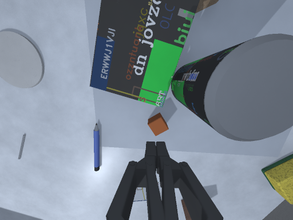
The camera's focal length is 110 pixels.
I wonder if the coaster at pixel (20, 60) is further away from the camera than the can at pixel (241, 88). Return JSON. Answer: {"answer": true}
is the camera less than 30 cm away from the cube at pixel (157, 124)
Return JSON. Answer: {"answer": true}
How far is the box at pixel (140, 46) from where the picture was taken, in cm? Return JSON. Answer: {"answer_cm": 11.8}
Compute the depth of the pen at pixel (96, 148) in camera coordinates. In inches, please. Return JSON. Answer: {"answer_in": 8.3}
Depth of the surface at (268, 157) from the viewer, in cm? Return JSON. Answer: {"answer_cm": 21.6}
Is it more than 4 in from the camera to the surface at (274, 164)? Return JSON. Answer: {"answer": true}
